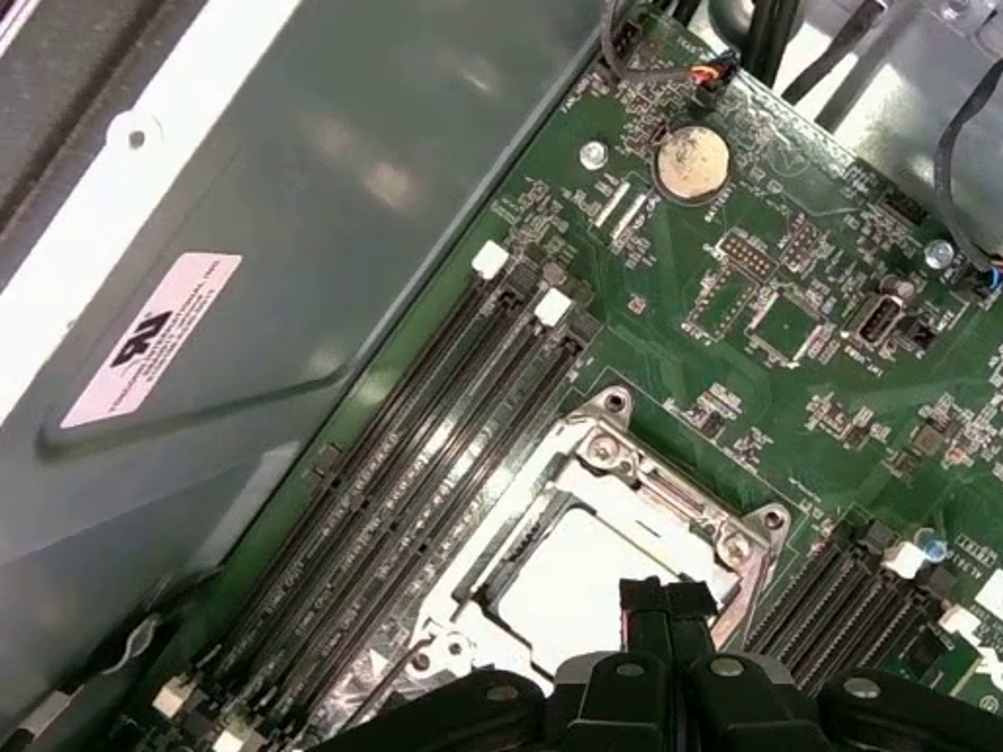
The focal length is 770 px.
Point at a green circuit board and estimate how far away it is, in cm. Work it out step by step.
Location: (955, 423)
Edge pixels: (767, 603), (910, 203)
Apparent size = √((910 − 767)² + (603 − 203)²) = 425 px
True size ≈ 12.0 cm
Depth = focal length × true size ÷ apparent size = 770 × 12.0 ÷ 425 = 21.7 cm
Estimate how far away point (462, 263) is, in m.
0.22
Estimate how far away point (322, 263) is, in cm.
14.9
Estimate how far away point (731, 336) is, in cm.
21.8
